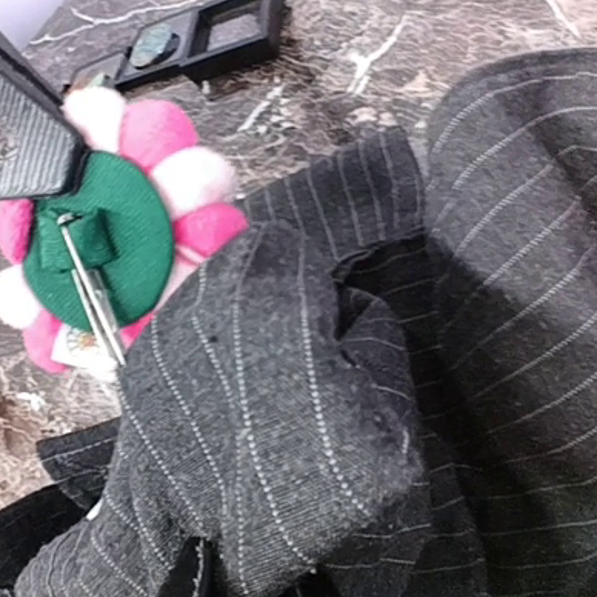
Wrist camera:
Question: In the photo, does the garment at [454, 390] appear to the left of the hand? Answer yes or no.
Answer: No

Question: Measured only along the gripper's pointing direction, how far away from the fingertips is the garment at [454, 390] in inches?
Answer: 2.3

